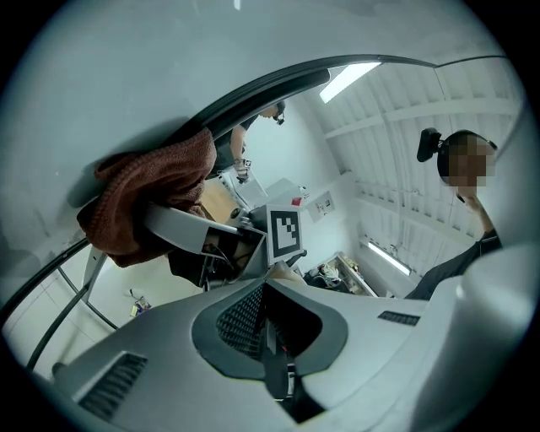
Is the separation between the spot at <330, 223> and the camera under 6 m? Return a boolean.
True

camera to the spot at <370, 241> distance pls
About 2.43 m.

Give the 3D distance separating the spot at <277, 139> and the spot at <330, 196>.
About 1.57 m.

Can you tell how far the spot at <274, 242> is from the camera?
About 0.15 m.

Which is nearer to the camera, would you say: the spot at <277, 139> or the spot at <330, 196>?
The spot at <277, 139>.

